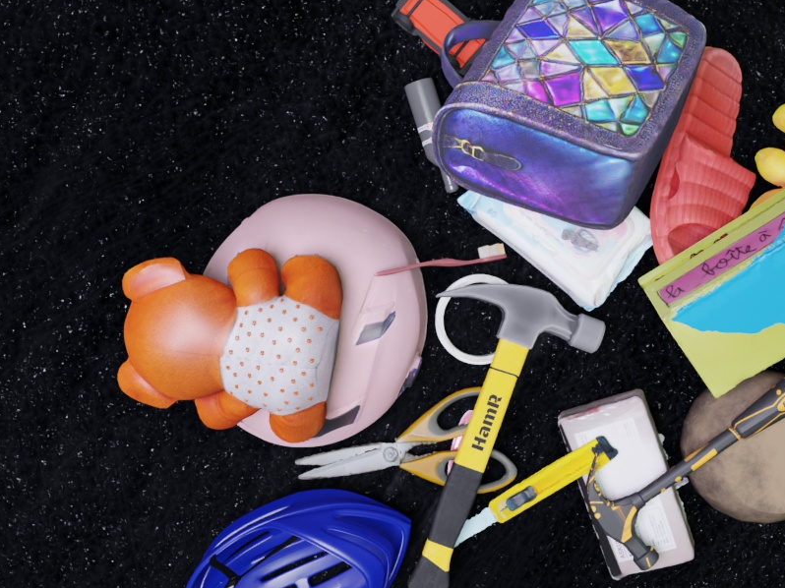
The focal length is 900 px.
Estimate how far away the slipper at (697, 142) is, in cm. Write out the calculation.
Opposite edges: (737, 62), (658, 262)
Real size across the view: about 21.1 cm
Apparent size = sqrt((737 - 658)^2 + (262 - 62)^2) = 215 px
Distance = focal length * real size / apparent size = 900 * 21.1 / 215 = 88.3 cm
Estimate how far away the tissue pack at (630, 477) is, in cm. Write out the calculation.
Opposite edges: (602, 399), (661, 569)
Real size across the view: about 18.6 cm
Apparent size = sqrt((661 - 602)^2 + (569 - 399)^2) = 180 px
Distance = focal length * real size / apparent size = 900 * 18.6 / 180 = 93.0 cm
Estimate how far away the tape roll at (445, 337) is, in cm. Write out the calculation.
Opposite edges: (470, 274), (470, 365)
Real size across the view: about 9.4 cm
Apparent size = 365 - 274 = 91 px
Distance = focal length * real size / apparent size = 900 * 9.4 / 91 = 93.0 cm
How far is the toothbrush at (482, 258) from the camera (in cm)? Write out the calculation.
Opposite edges: (377, 276), (505, 249)
Real size across the view: about 12.4 cm
Apparent size = sqrt((505 - 377)^2 + (276 - 249)^2) = 131 px
Distance = focal length * real size / apparent size = 900 * 12.4 / 131 = 85.2 cm
